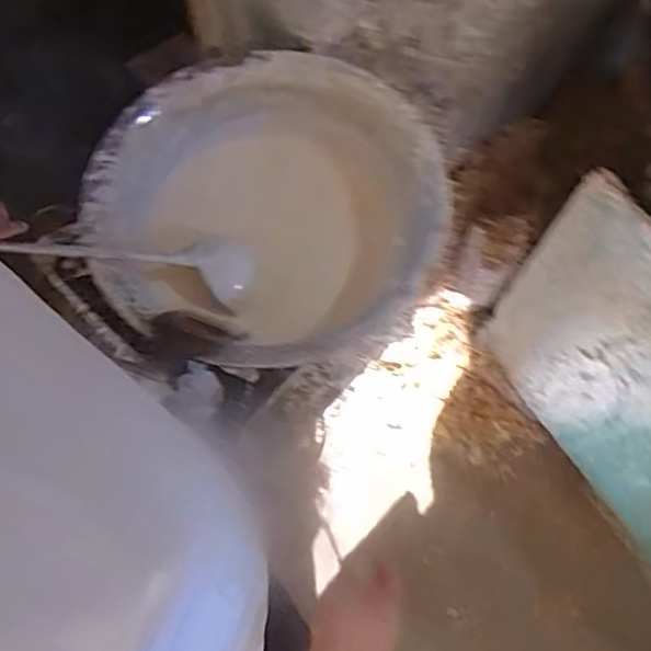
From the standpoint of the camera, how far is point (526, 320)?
1.15 metres

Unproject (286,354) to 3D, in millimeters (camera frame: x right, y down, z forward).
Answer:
(-41, 31, 701)

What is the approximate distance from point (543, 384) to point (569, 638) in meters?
0.46

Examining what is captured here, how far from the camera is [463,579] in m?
1.26

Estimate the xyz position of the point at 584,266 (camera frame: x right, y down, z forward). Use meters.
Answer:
(0.373, -0.084, 0.952)

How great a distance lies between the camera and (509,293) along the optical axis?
3.817 ft

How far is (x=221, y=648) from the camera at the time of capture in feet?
1.43

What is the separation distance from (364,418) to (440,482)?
0.20m

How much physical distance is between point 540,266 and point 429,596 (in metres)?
0.65

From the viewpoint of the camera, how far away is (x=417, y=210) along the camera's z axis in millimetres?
782

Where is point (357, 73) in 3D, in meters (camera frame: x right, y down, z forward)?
(0.040, -0.312, 0.820)

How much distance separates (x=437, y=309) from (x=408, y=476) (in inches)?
13.35

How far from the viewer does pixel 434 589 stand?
49.32 inches

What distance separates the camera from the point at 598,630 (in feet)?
3.87

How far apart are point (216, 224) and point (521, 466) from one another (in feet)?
2.70

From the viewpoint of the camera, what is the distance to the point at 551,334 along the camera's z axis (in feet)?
3.60

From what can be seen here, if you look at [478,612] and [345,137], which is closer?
[345,137]

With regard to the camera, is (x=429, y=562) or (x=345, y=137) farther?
(x=429, y=562)

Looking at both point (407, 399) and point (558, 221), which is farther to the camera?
point (407, 399)

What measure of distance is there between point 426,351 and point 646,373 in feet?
1.55

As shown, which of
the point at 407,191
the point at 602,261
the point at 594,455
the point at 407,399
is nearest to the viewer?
the point at 407,191

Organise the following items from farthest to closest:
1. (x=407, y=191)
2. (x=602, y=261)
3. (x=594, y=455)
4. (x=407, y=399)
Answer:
(x=407, y=399)
(x=594, y=455)
(x=602, y=261)
(x=407, y=191)

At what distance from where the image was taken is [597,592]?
1205 mm
